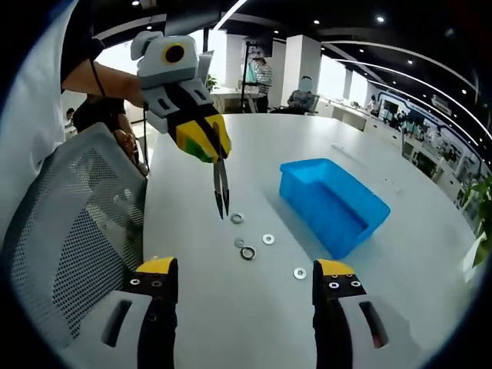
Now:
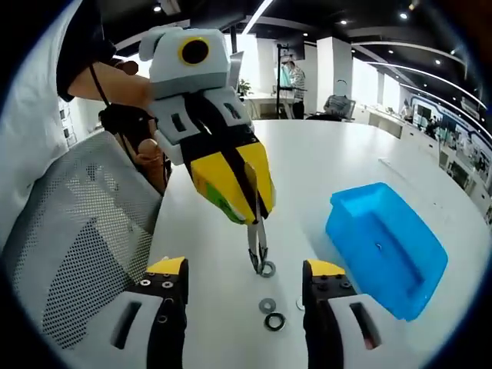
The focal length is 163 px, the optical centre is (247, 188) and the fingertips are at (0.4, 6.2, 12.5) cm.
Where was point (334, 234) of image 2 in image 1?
[287, 194]
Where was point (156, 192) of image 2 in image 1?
[140, 174]
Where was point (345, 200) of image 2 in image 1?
[293, 169]
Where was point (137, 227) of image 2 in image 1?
[129, 204]
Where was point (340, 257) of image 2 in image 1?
[293, 211]
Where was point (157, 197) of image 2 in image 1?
[142, 178]
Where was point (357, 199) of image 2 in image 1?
[303, 169]
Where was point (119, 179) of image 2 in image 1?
[111, 162]
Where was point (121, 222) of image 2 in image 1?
[115, 200]
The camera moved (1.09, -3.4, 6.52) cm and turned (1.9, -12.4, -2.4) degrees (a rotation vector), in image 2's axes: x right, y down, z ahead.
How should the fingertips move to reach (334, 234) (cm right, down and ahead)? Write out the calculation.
In image 1: (287, 194)
Lens distortion: too large to triangulate
Depth ≈ 16.9 cm
Right of the camera ≈ 10.5 cm
Down from the camera ≈ 5.5 cm
From the fingertips = (right, down, depth) − fingertips = (10.5, 5.5, 16.9) − (0.4, 6.2, 12.5) = (10.1, -0.7, 4.4) cm
Between the fingers? no
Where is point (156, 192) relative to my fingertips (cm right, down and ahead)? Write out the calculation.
In image 1: (140, 174)
Lens distortion: too large to triangulate
Depth ≈ 25.7 cm
Right of the camera ≈ -16.1 cm
Down from the camera ≈ 0.8 cm
From the fingertips = (right, down, depth) − fingertips = (-16.1, 0.8, 25.7) − (0.4, 6.2, 12.5) = (-16.5, -5.4, 13.2) cm
Between the fingers? no
